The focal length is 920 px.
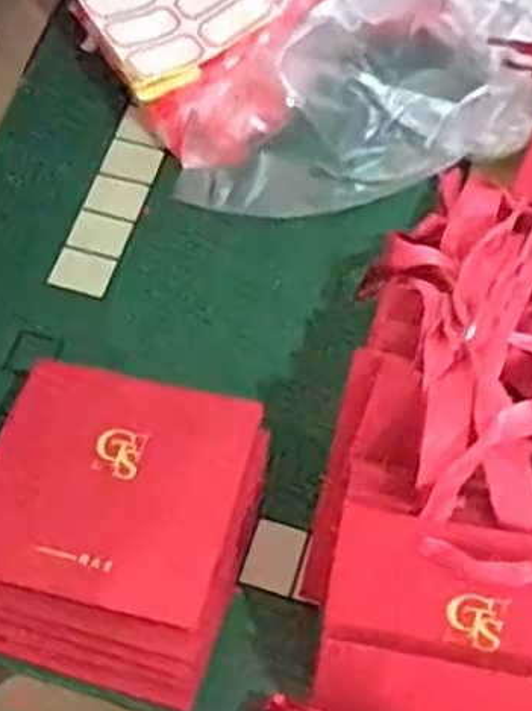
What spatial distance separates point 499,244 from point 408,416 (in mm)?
121

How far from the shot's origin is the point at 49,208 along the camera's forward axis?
61.7 cm

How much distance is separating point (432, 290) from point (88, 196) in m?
0.255

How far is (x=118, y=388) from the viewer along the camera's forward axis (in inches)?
20.75

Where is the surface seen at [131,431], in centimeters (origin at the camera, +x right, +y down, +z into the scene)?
(-7.6, 4.3, 51.3)

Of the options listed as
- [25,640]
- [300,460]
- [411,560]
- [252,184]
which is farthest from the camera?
[252,184]

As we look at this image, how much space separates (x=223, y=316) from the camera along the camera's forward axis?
0.595 metres

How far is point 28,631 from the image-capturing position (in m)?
0.469

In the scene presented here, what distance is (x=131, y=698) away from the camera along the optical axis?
0.466 m

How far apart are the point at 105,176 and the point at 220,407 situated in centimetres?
20.7

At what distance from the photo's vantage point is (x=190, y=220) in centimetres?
61.8

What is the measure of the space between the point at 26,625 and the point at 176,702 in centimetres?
8.9

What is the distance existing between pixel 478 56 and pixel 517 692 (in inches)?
16.48

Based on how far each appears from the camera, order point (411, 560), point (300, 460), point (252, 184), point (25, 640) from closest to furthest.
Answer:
point (411, 560) < point (25, 640) < point (300, 460) < point (252, 184)

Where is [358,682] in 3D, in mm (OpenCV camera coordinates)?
(48, 168, 461)

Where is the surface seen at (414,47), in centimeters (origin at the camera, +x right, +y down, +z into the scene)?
(10.2, -21.2, 66.3)

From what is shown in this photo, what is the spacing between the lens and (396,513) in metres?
0.419

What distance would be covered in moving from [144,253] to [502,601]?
0.321 meters

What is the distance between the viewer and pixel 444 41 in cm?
65.9

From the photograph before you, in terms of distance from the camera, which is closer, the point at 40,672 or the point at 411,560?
the point at 411,560

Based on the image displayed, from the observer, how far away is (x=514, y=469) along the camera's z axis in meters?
0.415

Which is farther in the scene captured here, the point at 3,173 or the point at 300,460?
the point at 3,173

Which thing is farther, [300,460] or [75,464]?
[300,460]
